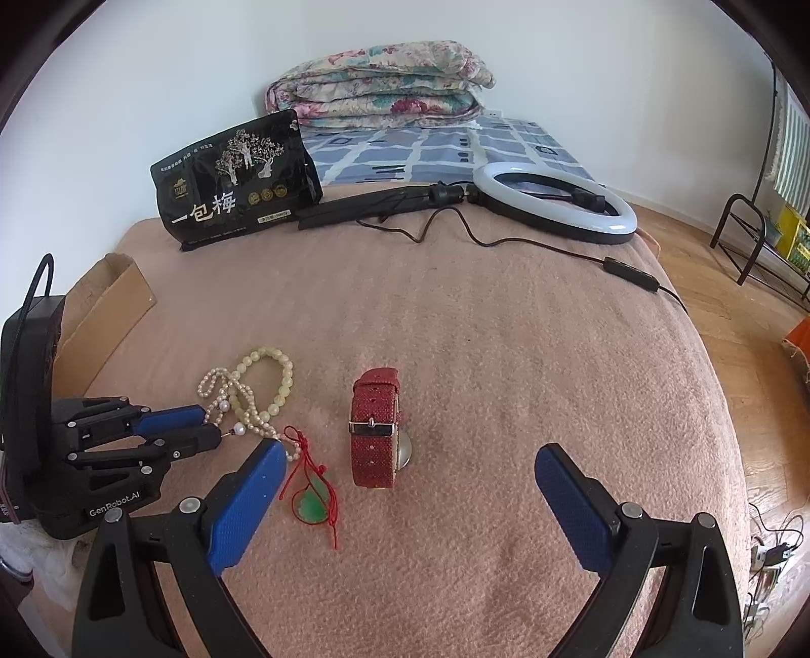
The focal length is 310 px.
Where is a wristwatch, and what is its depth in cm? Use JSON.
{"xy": [380, 446], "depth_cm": 12.8}
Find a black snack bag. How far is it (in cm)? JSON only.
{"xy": [240, 181], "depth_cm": 31.6}
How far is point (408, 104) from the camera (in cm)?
75.4
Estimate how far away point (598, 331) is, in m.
0.221
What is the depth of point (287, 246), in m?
0.327
